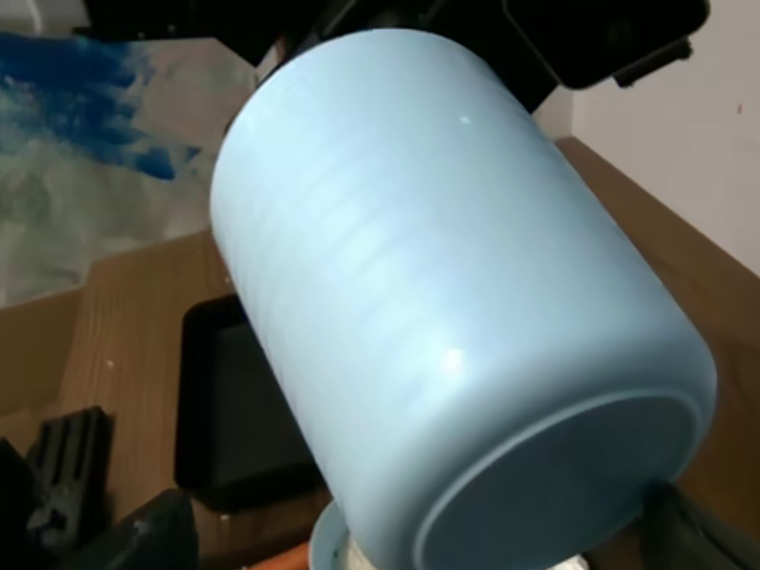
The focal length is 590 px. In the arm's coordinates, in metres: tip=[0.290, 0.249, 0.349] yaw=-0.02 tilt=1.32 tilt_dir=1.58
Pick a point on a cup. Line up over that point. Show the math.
Cup: pixel (449, 310)
Where the gripper would land: (423, 538)
Gap right in the image ≈ 0.008 m
Gap up in the image ≈ 0.006 m
Image right, in the arm's axes = (cos(yaw), sin(yaw)) = (cos(-0.02), sin(-0.02)) = (1.000, -0.020)
Image up, in the arm's axes = (-sin(yaw), cos(yaw)) = (0.020, 1.000)
Move = gap right × image right + gap up × image up = 0.008 × (1.000, -0.020) + 0.006 × (0.020, 1.000) = (0.008, 0.006) m
Goal = tip + move = (0.290, 0.249) + (0.008, 0.006) = (0.298, 0.255) m
Length of the move = √(0.008² + 0.006²) = 0.010 m
Already lined up (within 0.02 m)? 0.010 < 0.02, so yes
